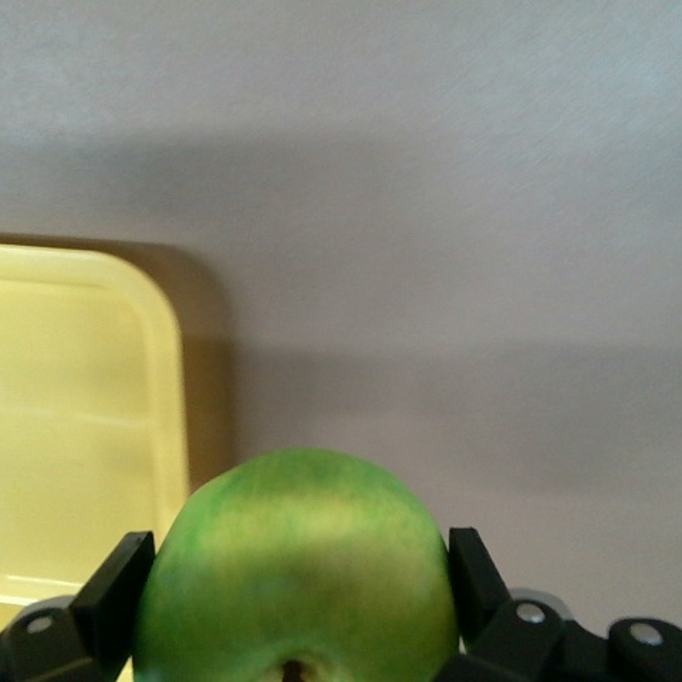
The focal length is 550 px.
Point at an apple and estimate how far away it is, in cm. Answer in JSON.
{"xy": [301, 567], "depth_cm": 11.8}
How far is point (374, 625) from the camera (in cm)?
11.8
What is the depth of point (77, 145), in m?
0.240
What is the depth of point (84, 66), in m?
0.227
